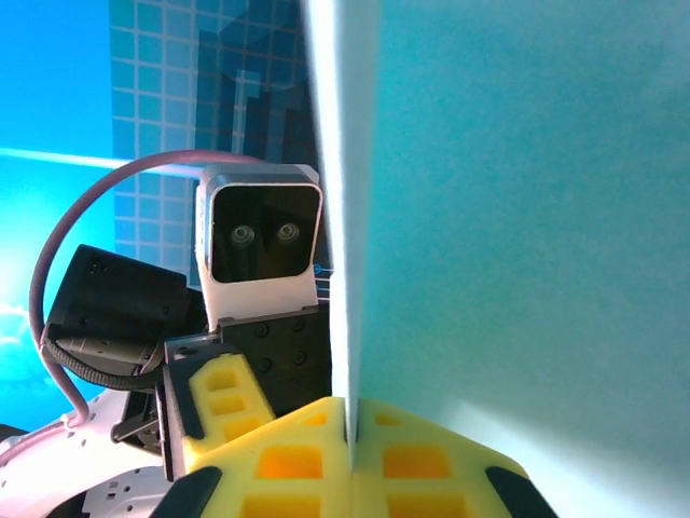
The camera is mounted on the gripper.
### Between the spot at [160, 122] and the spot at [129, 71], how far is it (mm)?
71

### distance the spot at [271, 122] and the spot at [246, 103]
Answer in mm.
43

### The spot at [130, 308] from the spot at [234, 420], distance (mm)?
120

